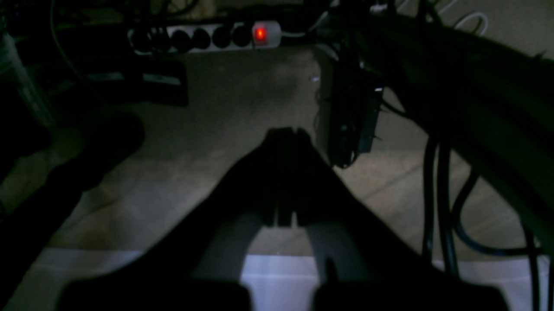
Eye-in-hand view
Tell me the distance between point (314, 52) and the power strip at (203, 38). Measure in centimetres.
About 29.6 cm
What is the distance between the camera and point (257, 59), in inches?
About 25.1 in
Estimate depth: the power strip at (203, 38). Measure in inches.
About 18.0 in
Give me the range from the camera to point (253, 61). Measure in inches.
About 25.1 in
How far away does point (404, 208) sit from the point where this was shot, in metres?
About 0.981 m
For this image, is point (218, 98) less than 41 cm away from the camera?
No
